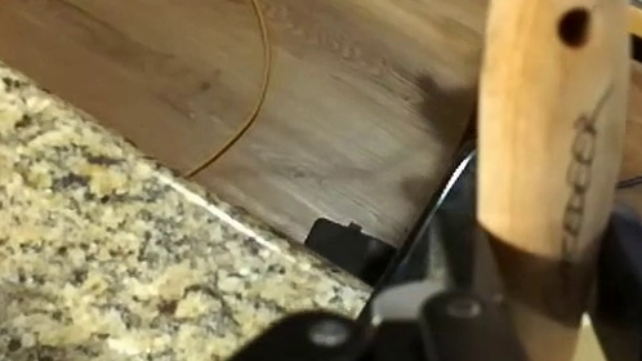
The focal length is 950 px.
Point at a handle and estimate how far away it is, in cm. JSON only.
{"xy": [552, 107], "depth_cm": 14.3}
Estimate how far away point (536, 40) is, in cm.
13.9
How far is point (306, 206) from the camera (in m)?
1.364
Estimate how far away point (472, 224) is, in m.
0.159
